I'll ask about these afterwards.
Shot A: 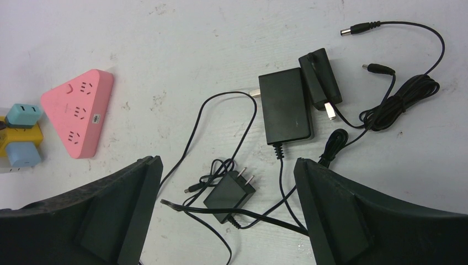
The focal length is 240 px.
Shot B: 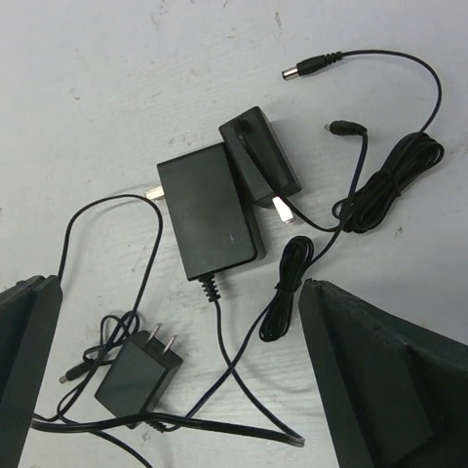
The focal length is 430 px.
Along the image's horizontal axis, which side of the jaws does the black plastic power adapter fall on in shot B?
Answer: left
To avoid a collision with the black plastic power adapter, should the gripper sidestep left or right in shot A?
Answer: left
